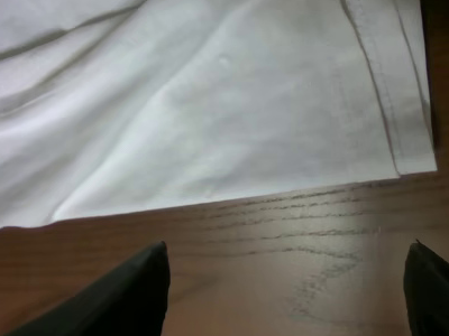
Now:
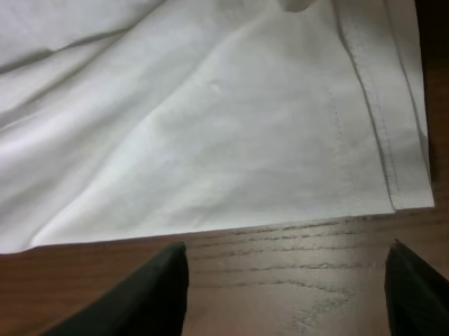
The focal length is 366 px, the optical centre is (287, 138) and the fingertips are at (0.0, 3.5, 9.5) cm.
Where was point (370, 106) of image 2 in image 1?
[374, 75]
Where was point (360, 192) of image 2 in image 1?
[365, 158]
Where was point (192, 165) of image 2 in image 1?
[202, 138]
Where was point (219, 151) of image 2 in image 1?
[228, 124]
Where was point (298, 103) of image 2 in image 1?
[302, 74]
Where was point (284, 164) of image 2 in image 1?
[290, 134]
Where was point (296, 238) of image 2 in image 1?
[305, 207]
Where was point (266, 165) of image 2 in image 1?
[273, 136]
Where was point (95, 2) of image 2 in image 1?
out of view
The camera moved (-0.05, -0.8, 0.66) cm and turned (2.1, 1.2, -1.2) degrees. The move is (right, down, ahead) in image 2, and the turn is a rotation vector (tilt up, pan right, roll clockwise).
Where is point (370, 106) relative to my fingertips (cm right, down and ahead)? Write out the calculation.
Match in image 1: (374, 75)
Lens distortion: small, but the point shifts too little to triangulate reliably
Depth: about 16.2 cm
Right of the camera = (x - centre x) * depth / focal length = (370 - 287) * 16.2 / 366 = 3.7 cm
Down from the camera = (y - centre y) * depth / focal length = (106 - 138) * 16.2 / 366 = -1.4 cm
From the fingertips = (right, down, depth) - fingertips = (3.7, -1.4, 16.2) - (0.0, 3.5, 9.5) = (3.7, -4.9, 6.7) cm
If I closed now, would that point be between the fingertips? no
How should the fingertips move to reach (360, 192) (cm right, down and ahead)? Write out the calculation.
Match in image 1: (365, 158)
Lens distortion: small
Without the rotation = (365, 158) rotated by (-2.1, -1.2, 1.2) degrees = (357, 173)
Disparity in y = 173 - 192 = -19 px
Pixels from centre = 173 - 138 = 35 px
Depth = (focal length * move down - pixels from centre * move ahead) / disparity = (366 * (-0.8) - 35 * 0.66) / (-19) = (-292.8 - 23.1) / (-19) = -315.9 / (-19) = 16.6 cm
Right of the camera = (x - centre x) * depth / focal length = (360 - 287) * 16.6 / 366 = 3.3 cm
Down from the camera = (y - centre y) * depth / focal length = (192 - 138) * 16.6 / 366 = 2.4 cm
From the fingertips = (right, down, depth) - fingertips = (3.3, 2.4, 16.6) - (0.0, 3.5, 9.5) = (3.3, -1.1, 7.1) cm
If I closed now, would that point be between the fingertips? no
